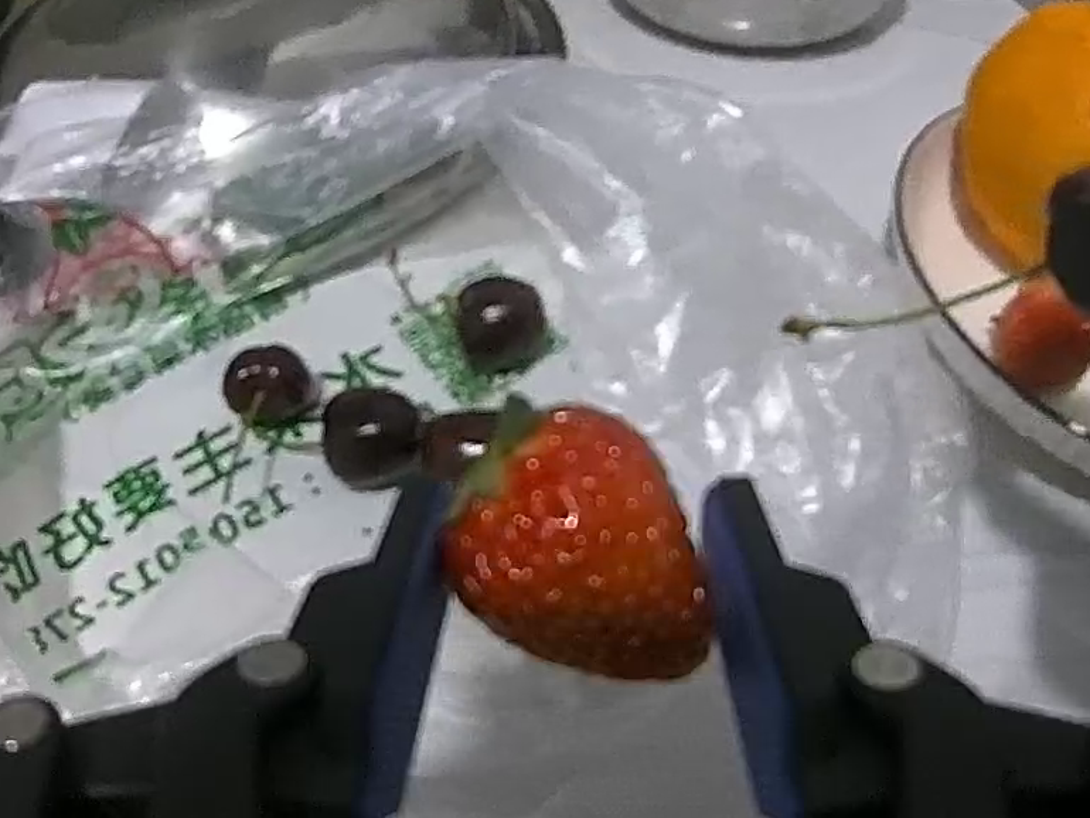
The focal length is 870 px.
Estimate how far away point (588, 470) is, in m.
0.102
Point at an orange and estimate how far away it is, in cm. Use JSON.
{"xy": [1085, 84], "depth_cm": 22.0}
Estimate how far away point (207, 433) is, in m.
0.245
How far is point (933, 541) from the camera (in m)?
0.190
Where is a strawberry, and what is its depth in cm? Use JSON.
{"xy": [565, 537], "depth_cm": 9.8}
